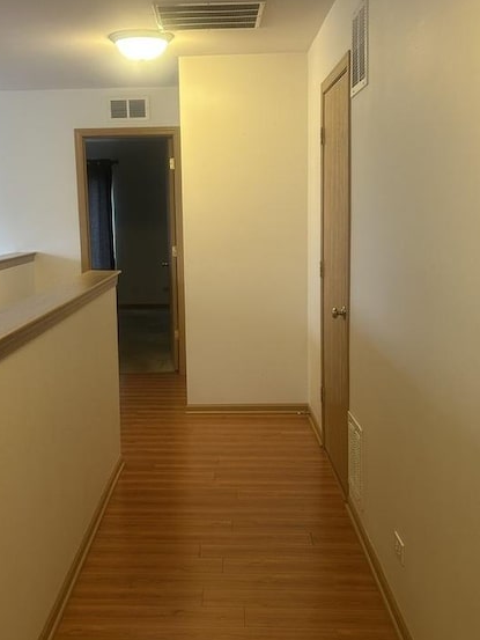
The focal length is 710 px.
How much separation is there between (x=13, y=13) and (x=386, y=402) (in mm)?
2629

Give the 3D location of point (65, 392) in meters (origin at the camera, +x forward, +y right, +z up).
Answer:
(2.65, -0.66, -0.28)

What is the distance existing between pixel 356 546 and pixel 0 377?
72.3 inches

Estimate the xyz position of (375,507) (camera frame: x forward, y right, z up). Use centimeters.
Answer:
(286, 54, -75)

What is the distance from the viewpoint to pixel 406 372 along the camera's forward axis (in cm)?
233

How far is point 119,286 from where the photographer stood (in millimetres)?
9859

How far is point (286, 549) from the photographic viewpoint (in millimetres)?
3035

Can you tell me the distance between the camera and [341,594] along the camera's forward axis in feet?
8.82

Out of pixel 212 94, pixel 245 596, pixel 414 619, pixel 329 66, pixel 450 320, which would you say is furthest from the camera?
pixel 212 94

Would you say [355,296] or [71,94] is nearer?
[355,296]

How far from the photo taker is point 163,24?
3.75 meters

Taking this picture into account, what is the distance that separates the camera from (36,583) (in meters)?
2.22

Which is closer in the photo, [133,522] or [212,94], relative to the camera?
[133,522]

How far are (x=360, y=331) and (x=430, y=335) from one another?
1044 millimetres

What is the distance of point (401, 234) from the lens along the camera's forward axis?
2.36 m

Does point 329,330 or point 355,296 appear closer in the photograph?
point 355,296

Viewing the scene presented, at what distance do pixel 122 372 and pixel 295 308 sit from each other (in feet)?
6.93

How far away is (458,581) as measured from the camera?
1832 millimetres

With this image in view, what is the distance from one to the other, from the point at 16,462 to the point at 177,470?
203 cm

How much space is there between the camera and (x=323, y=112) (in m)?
4.10

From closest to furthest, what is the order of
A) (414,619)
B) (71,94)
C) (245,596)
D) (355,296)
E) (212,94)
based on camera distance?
(414,619)
(245,596)
(355,296)
(212,94)
(71,94)

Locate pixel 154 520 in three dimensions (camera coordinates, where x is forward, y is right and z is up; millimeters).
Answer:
(3316, -405, -945)

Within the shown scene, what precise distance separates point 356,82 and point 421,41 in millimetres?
941
